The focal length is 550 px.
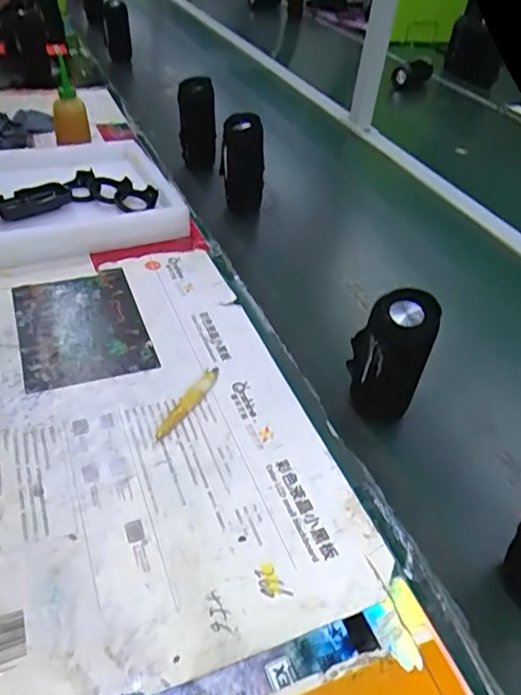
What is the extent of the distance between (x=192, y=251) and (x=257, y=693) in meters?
0.600

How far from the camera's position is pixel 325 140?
57.15 inches

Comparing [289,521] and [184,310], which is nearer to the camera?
[289,521]

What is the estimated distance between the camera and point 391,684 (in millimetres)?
400

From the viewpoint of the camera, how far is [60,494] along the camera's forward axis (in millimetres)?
497

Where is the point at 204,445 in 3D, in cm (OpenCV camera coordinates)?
(-5.7, 9.9, 55.8)

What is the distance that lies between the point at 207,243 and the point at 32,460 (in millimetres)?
452

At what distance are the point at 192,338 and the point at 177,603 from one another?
1.032 feet

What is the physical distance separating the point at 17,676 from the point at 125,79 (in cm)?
160.7

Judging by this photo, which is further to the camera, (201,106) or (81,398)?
(201,106)

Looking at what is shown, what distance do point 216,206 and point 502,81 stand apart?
1.408 m

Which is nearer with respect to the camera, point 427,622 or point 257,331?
point 427,622

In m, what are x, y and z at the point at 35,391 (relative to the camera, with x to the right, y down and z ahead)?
(-0.240, 0.047, 0.590)

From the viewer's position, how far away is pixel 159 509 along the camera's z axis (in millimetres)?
494

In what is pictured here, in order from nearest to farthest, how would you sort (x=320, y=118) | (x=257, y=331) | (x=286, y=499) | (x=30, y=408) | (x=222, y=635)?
1. (x=222, y=635)
2. (x=286, y=499)
3. (x=30, y=408)
4. (x=257, y=331)
5. (x=320, y=118)

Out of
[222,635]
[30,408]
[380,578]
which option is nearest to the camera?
[222,635]

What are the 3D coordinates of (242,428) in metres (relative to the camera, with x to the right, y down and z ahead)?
(-0.019, 0.085, 0.576)

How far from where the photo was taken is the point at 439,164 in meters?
1.822

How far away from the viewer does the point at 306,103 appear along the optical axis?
1420 millimetres

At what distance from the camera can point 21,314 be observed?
67.9cm

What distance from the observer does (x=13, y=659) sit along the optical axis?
39.4 centimetres

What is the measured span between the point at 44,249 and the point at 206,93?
17.82 inches

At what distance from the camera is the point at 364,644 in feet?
1.398
